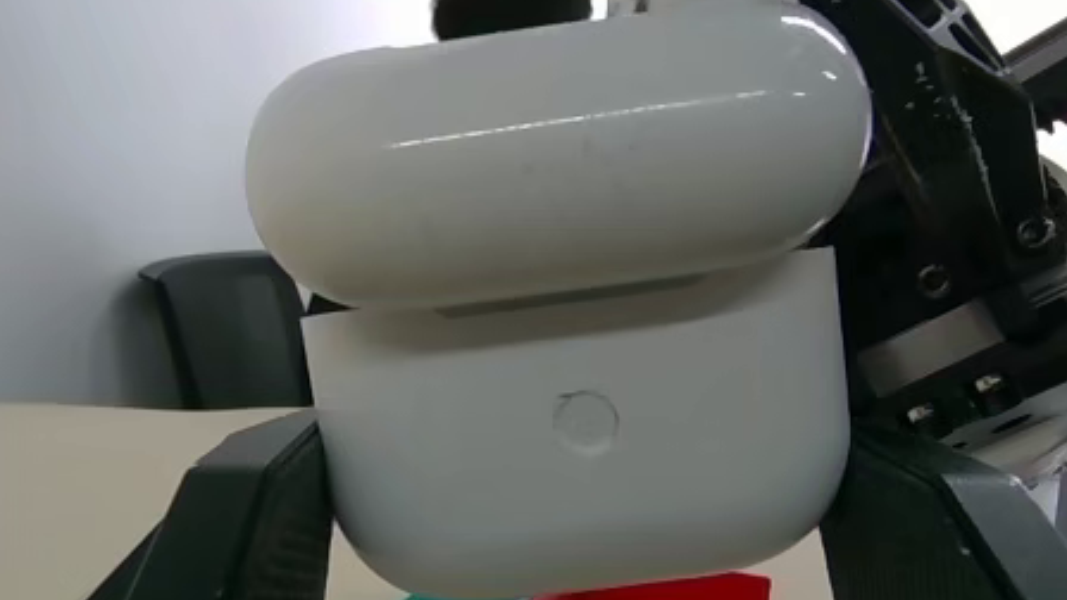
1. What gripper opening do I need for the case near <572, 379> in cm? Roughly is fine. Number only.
3
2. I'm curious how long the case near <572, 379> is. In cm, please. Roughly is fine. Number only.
5
